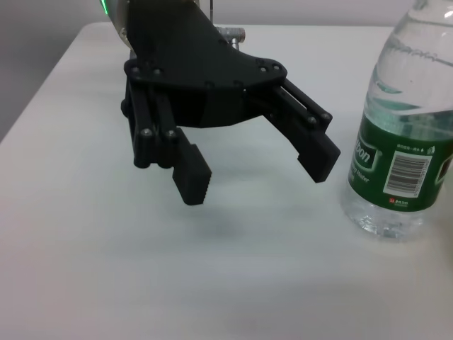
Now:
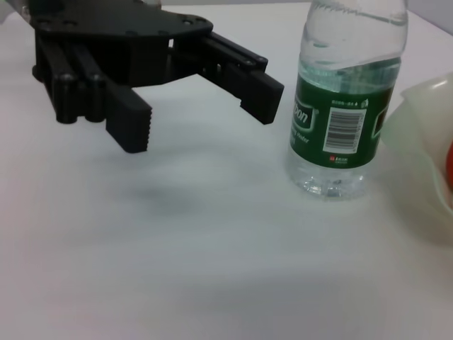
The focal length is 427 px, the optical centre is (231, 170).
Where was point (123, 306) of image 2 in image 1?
[175, 328]
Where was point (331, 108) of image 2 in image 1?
[396, 152]
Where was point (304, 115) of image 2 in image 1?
[367, 155]
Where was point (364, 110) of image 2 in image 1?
[429, 157]
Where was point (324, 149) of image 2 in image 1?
[384, 191]
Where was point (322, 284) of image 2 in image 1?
[372, 330]
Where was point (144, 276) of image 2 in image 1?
[195, 300]
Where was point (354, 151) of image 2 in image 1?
[416, 196]
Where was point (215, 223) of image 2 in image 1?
[267, 253]
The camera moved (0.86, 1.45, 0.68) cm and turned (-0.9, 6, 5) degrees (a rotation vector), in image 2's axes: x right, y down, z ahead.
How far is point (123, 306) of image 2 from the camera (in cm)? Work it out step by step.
In image 1: (175, 328)
Lens distortion: small
Without the rotation = (175, 328) rotated by (0.9, -6, -5) degrees = (143, 329)
Disparity in y = 329 - 306 = 23 px
Pixels from centre = 329 - 170 = 159 px
Depth = (focal length * move down - pixels from centre * move ahead) / disparity = (427 * 1.45 - 159 * 0.68) / 23 = (619.15 - 108.12) / 23 = 511.03 / 23 = 22.2 cm
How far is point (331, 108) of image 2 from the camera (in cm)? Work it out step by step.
In image 1: (396, 152)
Lens distortion: small
Without the rotation = (396, 152) rotated by (0.9, -6, -5) degrees = (344, 134)
Disparity in y = 134 - 108 = 26 px
Pixels from centre = 134 - 170 = -36 px
Depth = (focal length * move down - pixels from centre * move ahead) / disparity = (427 * 1.45 - (-36) * 0.68) / 26 = (619.15 - (-24.48)) / 26 = 643.63 / 26 = 24.8 cm
